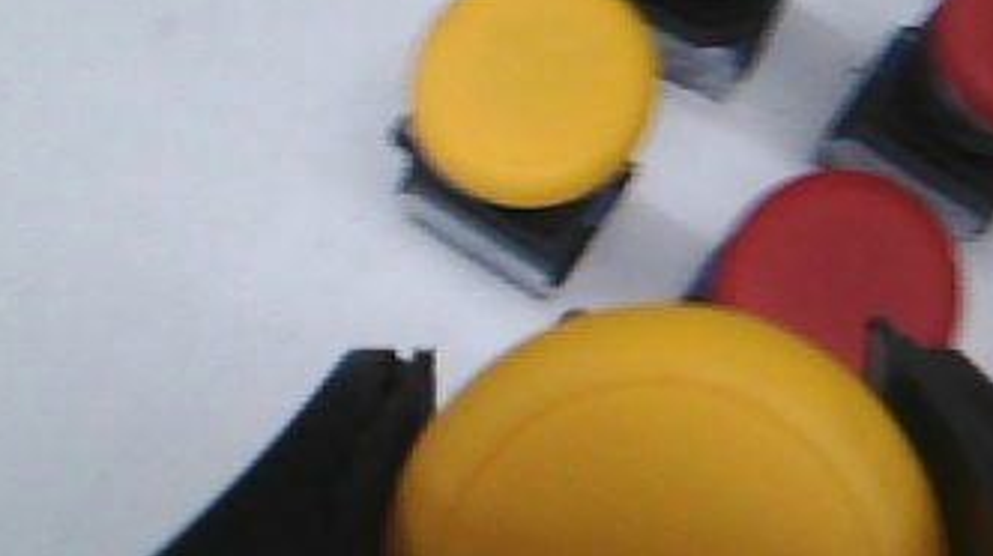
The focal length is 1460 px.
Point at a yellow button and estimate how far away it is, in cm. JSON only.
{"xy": [536, 70], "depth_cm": 22.2}
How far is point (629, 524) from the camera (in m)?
0.098
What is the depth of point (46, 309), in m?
0.278
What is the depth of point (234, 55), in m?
0.296
